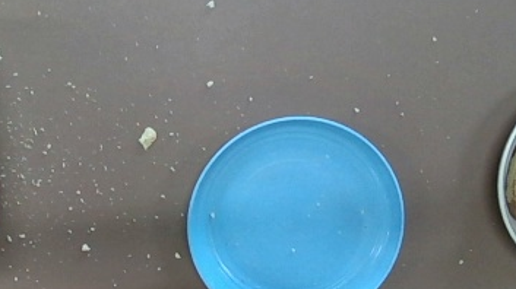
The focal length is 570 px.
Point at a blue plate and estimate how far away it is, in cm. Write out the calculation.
Position in the image: (296, 213)
Opposite edges: (187, 222), (402, 222)
Span in the image = 402 - 187 = 215 px
Physical span ≈ 19.6 cm
Depth = focal length * physical span / span in the image = 570 * 19.6 / 215 = 52.0 cm
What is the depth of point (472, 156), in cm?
52.4
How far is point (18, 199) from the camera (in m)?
0.54
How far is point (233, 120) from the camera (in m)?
0.52
